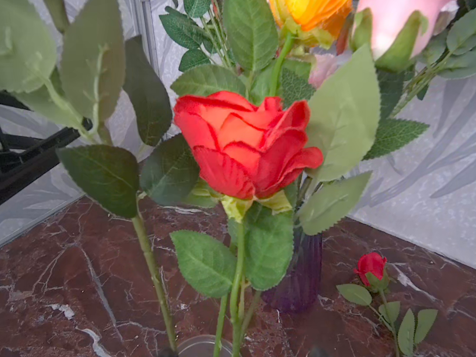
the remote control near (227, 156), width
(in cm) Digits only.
not visible

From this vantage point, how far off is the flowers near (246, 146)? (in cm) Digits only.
13.7

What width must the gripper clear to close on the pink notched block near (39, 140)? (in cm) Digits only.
not visible

